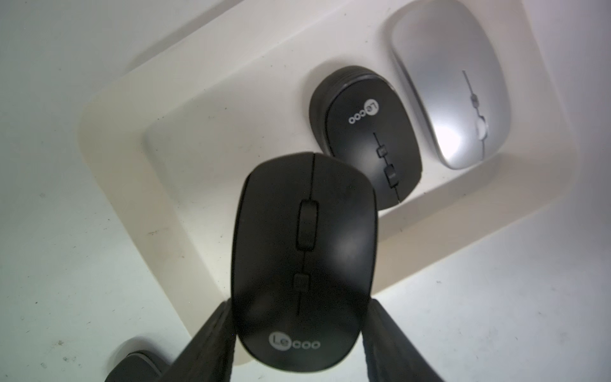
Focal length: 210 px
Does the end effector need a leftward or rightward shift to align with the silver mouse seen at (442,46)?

right

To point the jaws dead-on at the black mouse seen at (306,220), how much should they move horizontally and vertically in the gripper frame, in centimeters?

0.1 centimeters right, then 3.7 centimeters up

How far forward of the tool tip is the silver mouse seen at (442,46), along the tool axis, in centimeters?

11.4 centimeters

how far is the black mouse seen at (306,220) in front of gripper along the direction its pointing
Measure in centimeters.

1.1 centimeters

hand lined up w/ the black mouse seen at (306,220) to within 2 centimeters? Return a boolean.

false

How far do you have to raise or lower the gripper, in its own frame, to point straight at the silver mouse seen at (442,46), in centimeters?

10.3 centimeters up

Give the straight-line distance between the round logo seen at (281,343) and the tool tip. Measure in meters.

0.015 meters

